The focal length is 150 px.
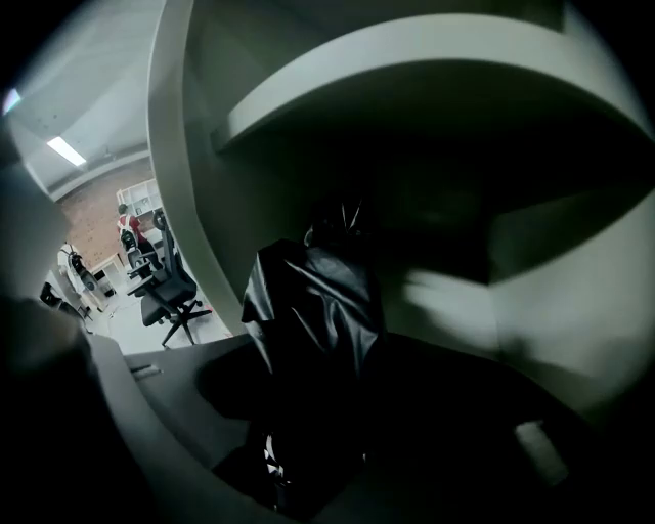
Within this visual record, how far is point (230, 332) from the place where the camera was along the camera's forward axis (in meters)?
0.144

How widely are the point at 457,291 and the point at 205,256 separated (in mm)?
305

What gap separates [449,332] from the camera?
14.1 centimetres

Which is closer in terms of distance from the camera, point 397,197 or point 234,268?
point 234,268

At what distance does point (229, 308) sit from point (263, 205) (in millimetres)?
112

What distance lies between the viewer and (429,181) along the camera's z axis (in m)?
0.280

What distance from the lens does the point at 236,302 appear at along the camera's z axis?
0.460 feet

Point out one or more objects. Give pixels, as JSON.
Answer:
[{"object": "black folded umbrella", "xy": [312, 308]}]

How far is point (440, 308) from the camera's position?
169 mm

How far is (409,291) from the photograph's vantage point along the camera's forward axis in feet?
0.672

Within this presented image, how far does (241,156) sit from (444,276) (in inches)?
12.36

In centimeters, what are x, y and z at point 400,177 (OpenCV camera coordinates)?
(16.6, -18.3, 30.9)

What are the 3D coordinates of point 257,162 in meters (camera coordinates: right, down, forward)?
(-0.073, -0.099, 0.136)

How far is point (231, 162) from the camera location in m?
0.116

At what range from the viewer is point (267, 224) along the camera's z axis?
0.529 feet

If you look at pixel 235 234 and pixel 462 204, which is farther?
pixel 462 204

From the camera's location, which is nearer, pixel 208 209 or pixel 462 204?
pixel 208 209

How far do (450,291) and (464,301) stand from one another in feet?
0.081
